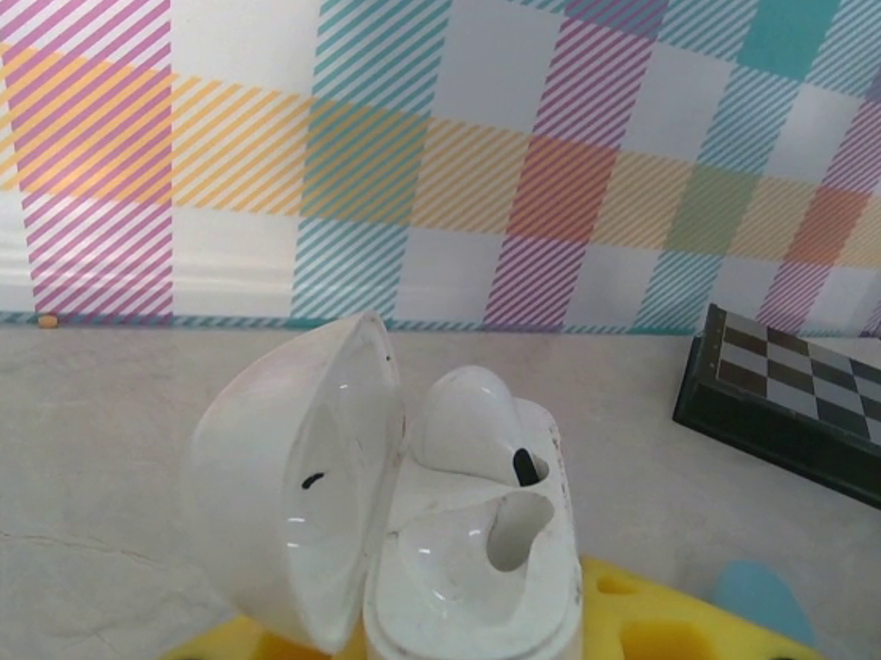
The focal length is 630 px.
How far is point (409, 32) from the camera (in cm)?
43.1
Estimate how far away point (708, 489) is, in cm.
43.6
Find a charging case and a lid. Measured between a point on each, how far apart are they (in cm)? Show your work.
Charging case: pixel (326, 522), depth ~ 5.9 cm
Lid: pixel (291, 466), depth ~ 5.3 cm
Gap in the image plane ~ 0.6 cm
Depth gap = 5.9 - 5.3 = 0.6 cm
Total distance = sqrt(gap in the image plane**2 + depth gap**2) = sqrt(0.6**2 + 0.6**2) = 0.8 cm
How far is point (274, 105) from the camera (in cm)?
42.4
